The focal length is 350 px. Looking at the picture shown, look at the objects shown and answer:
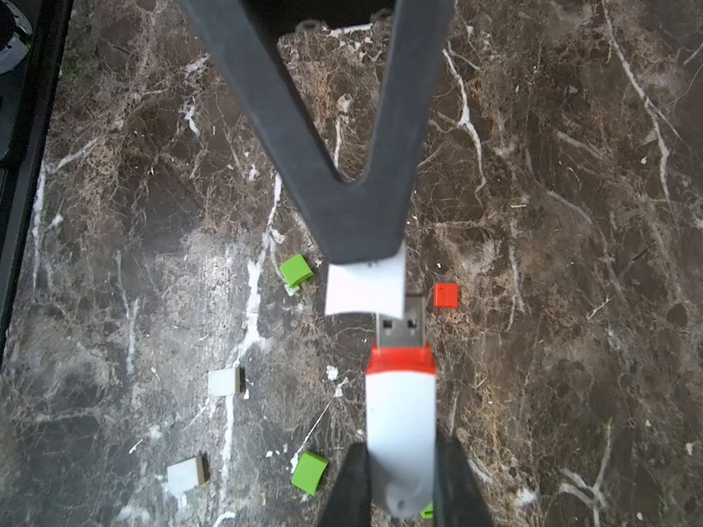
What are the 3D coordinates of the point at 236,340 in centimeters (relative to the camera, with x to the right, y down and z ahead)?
(-7.7, 4.9, 26.3)

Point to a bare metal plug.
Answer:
[403,326]

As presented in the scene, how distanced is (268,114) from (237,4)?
1.7 centimetres

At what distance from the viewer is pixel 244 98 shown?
0.226 ft

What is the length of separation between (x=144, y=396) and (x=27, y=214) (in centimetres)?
15.9

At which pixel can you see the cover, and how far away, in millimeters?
(365,285), 78 millimeters

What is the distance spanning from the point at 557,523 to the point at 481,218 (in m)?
0.200

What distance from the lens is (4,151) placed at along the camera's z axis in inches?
11.90

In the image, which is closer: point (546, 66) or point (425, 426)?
point (425, 426)

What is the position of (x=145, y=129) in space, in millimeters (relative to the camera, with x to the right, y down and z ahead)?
(-161, -100, 310)

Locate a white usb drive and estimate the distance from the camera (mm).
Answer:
(401, 420), 89 mm

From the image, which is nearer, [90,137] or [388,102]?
[388,102]

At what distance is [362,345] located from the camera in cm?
25.2

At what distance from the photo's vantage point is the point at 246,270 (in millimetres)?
274

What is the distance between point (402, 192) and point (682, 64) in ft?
1.292

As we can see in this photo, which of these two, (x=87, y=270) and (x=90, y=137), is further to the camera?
(x=90, y=137)

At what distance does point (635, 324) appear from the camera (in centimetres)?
23.4

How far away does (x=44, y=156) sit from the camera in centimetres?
31.2

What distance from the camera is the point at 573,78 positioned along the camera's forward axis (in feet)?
0.938

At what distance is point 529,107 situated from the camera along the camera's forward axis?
11.16 inches
